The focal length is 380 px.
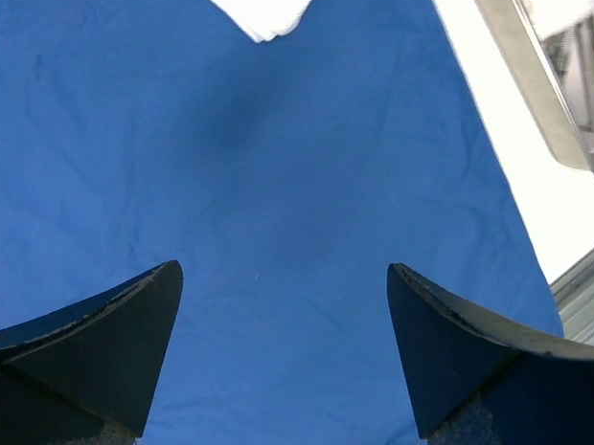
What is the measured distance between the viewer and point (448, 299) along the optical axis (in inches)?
4.02

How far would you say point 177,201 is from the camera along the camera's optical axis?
0.295m

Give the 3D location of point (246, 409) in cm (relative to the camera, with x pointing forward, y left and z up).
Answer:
(36.8, 5.0, -18.5)

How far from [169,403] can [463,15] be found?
1.377ft

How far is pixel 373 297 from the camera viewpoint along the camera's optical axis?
1.168 ft

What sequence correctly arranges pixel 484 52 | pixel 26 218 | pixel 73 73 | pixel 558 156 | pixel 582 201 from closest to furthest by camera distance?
pixel 73 73 → pixel 26 218 → pixel 484 52 → pixel 558 156 → pixel 582 201

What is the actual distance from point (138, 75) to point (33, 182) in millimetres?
110

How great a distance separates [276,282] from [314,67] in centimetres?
17.9

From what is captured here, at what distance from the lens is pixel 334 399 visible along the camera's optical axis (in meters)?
0.386

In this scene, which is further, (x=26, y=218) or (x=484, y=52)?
(x=484, y=52)

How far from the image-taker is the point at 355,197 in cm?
32.2

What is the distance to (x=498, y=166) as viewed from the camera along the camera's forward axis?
0.337 m

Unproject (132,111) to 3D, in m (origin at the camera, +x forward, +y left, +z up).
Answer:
(0.270, 0.118, 0.080)

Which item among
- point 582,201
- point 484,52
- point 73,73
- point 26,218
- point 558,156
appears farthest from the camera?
point 582,201

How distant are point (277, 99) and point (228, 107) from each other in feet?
0.122

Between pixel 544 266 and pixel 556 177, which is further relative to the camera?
pixel 544 266

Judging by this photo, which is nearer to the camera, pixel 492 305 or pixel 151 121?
pixel 151 121

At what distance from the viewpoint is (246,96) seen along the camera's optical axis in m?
0.281

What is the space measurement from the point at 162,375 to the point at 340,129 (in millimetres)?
268

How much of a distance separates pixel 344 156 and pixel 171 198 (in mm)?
142

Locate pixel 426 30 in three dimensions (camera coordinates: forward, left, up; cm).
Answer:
(28.9, -10.0, 14.8)

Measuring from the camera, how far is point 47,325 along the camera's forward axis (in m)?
0.083

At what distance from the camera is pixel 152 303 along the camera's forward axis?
4.71 inches
